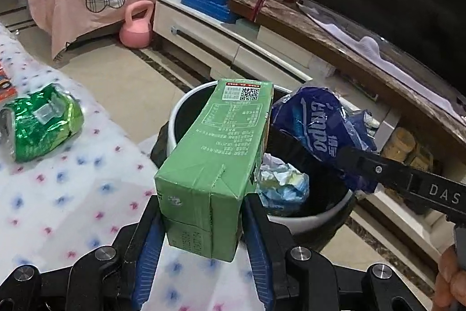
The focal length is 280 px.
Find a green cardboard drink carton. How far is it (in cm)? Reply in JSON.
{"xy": [204, 182], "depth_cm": 9.8}
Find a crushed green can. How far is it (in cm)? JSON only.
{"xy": [35, 123], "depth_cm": 23.1}
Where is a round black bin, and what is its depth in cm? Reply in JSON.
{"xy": [316, 234], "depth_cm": 21.5}
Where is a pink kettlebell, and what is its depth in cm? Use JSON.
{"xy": [136, 31], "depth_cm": 138.2}
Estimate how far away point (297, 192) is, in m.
0.30
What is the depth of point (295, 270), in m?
0.07
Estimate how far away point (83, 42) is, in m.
1.44
